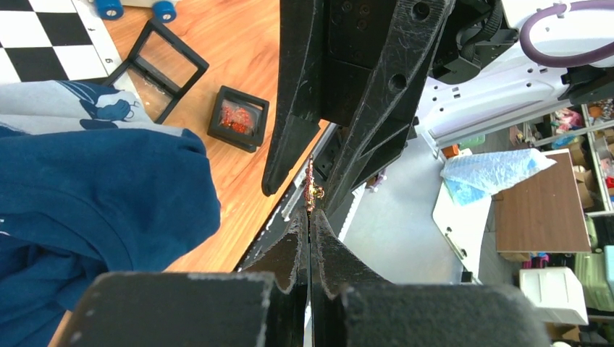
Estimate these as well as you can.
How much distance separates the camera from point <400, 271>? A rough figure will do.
24 in, roughly.

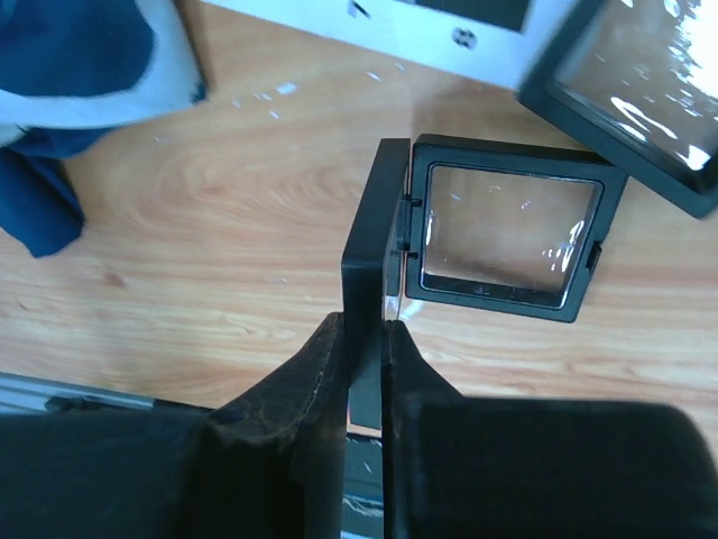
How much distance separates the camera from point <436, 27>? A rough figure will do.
6 in, roughly.

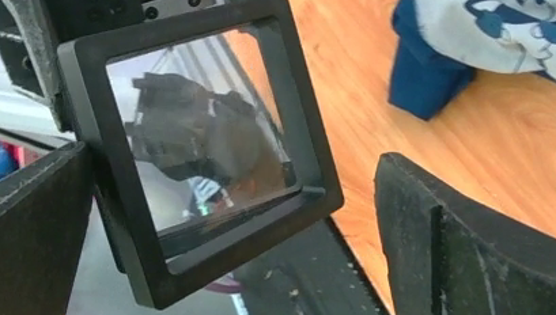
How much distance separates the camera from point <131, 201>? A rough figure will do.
6 in, roughly.

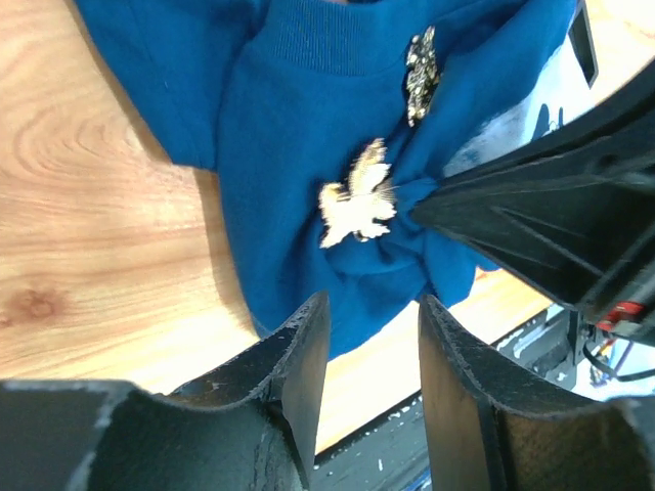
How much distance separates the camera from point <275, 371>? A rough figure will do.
3 in, roughly.

